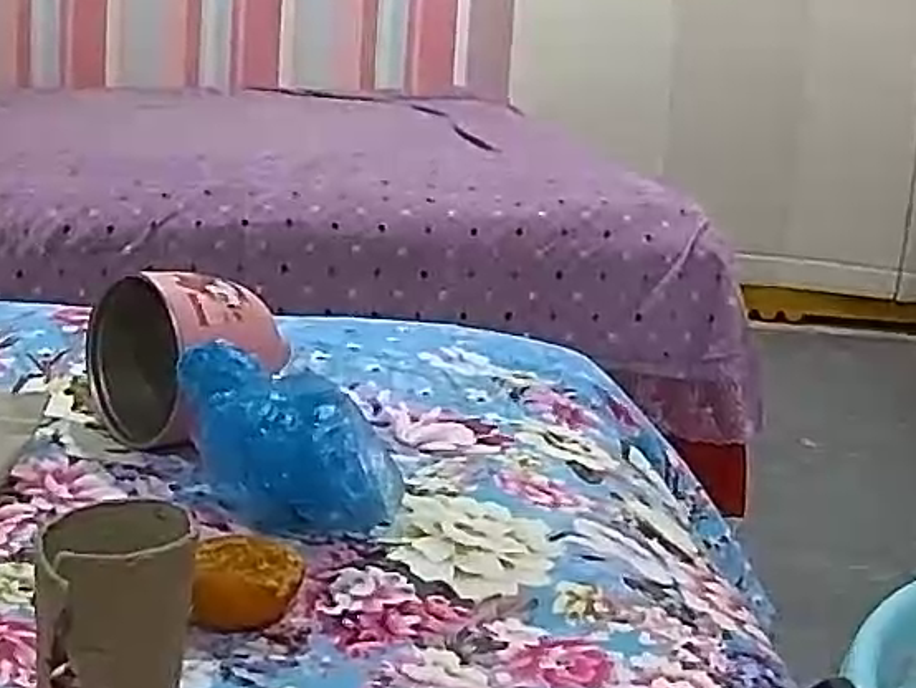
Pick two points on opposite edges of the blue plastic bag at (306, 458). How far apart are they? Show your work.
Real span ~ 8.1 cm
Edges: (190, 418), (399, 490)
Span in pixels = sqrt((399 - 190)**2 + (490 - 418)**2) = 221 px
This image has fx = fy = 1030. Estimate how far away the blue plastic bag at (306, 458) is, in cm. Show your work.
Distance from the camera = focal length * real span / span in pixels = 1030 * 8.1 / 221 = 37.8 cm
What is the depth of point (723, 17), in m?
2.376
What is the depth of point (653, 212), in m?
1.183
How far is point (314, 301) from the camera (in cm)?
114.6
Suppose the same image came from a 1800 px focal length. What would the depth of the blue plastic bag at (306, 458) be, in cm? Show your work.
Distance from the camera = focal length * real span / span in pixels = 1800 * 8.1 / 221 = 66.0 cm
